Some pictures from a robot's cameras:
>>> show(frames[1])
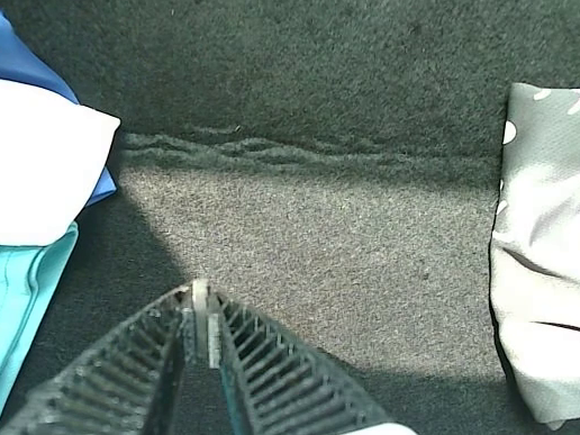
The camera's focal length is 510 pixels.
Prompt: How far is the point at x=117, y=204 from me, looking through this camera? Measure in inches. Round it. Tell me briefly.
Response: About 9 in.

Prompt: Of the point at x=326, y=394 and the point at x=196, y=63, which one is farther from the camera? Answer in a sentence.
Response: The point at x=196, y=63 is further away.

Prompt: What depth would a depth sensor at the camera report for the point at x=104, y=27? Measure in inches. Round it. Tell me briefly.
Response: 9 in from the camera.

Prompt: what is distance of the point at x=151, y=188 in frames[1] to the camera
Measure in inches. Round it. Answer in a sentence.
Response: I'd say 9 in.

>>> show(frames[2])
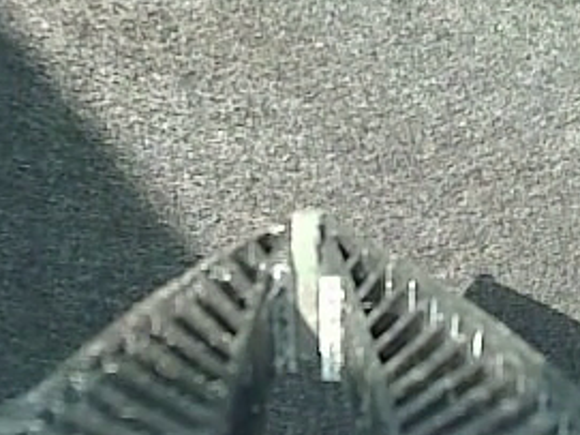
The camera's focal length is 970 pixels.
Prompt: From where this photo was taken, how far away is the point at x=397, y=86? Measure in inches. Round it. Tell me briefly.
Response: Close to 8 in.

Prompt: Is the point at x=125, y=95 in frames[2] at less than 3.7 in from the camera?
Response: No.

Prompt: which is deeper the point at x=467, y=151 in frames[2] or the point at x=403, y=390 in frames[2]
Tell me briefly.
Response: The point at x=467, y=151 in frames[2].

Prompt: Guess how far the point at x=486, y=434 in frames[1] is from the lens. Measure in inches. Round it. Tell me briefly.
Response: 10 in.

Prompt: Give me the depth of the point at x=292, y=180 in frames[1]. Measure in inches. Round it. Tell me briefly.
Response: 9 in or so.

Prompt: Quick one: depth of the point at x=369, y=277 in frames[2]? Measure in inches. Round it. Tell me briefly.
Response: 5 in.

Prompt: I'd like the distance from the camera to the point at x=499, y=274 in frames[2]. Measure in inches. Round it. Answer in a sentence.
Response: It's 8 in away.

